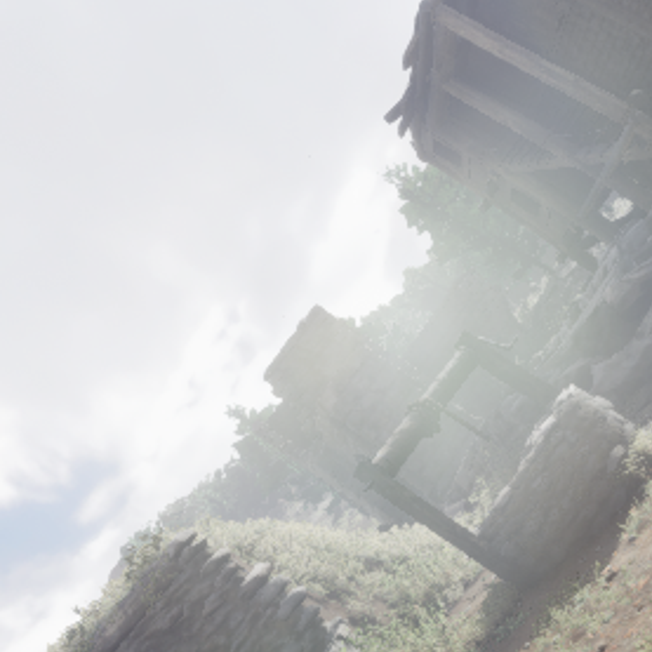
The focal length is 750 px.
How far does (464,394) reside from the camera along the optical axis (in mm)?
34067

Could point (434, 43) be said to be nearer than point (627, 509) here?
No

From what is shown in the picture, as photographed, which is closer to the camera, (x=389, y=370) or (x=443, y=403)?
(x=443, y=403)

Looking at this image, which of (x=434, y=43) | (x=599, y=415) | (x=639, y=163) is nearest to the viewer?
(x=599, y=415)

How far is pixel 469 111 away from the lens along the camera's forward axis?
24359mm

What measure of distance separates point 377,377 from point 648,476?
776 inches

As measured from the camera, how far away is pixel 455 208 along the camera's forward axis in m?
40.3

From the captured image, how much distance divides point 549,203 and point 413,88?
4.94 m

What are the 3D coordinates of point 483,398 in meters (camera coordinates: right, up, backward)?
(7.28, -3.37, -33.93)

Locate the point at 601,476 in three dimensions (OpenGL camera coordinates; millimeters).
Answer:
(2419, -1322, -6431)

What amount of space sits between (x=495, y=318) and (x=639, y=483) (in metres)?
29.3

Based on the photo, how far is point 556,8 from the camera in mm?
18068

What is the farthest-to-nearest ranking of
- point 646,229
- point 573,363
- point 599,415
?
point 646,229 > point 573,363 > point 599,415

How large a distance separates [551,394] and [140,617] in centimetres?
542

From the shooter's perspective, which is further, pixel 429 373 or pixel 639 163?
pixel 429 373

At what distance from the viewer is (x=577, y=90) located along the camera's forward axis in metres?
16.5

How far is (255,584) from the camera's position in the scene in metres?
8.61

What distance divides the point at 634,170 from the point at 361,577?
15.6 meters

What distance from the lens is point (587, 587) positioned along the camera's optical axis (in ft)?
18.3

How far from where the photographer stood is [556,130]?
64.6 feet

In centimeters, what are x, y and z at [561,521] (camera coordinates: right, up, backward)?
(206, -170, -640)

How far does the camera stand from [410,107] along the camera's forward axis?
21.1 meters

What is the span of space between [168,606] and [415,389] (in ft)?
57.7
